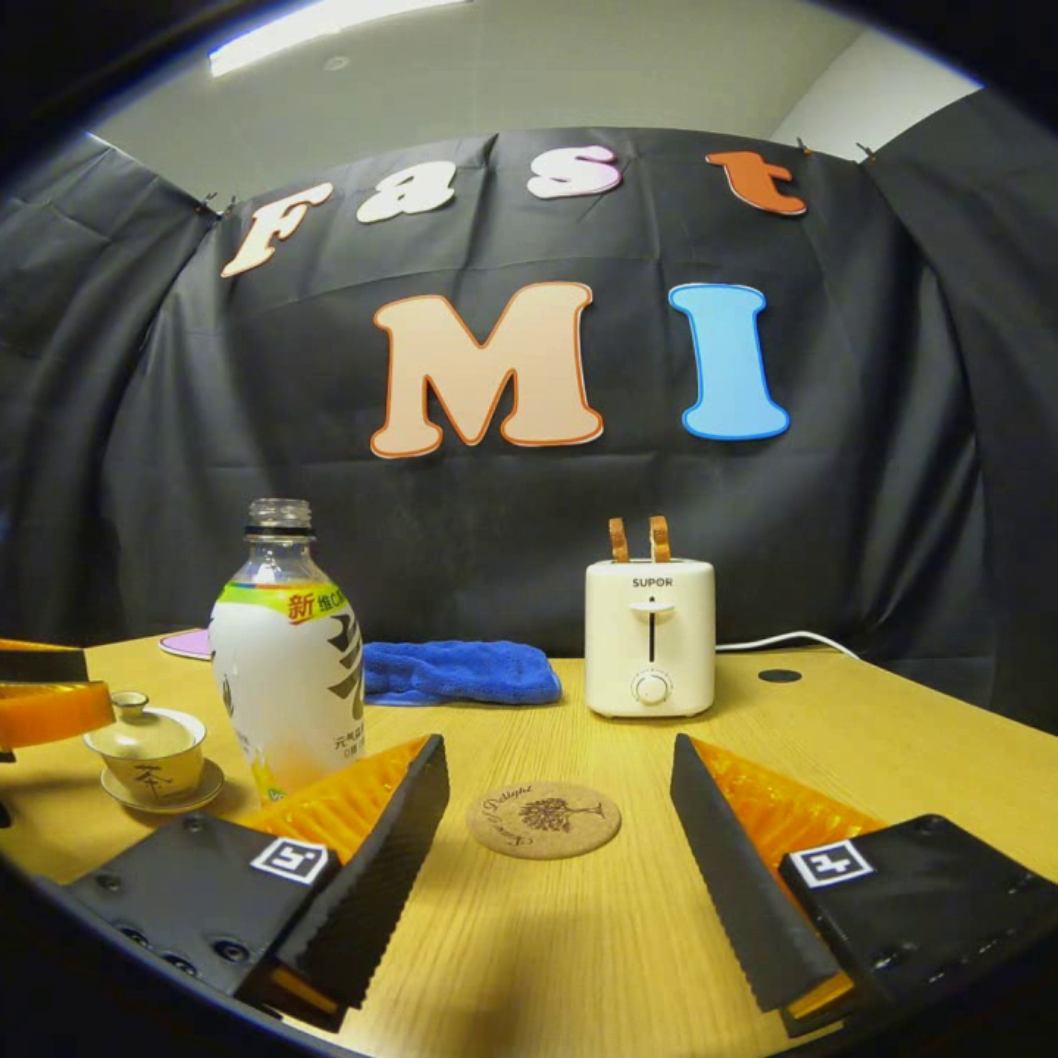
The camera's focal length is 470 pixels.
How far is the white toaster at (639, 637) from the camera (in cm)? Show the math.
Actual size ≈ 12.1 cm
Opposite edges: (585, 637), (714, 637)
Apparent size = 714 - 585 = 129 px
Distance = focal length * actual size / apparent size = 470 * 12.1 / 129 = 44.1 cm
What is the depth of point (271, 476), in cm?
80.2
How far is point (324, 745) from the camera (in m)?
0.144
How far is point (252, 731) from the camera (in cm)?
13.1
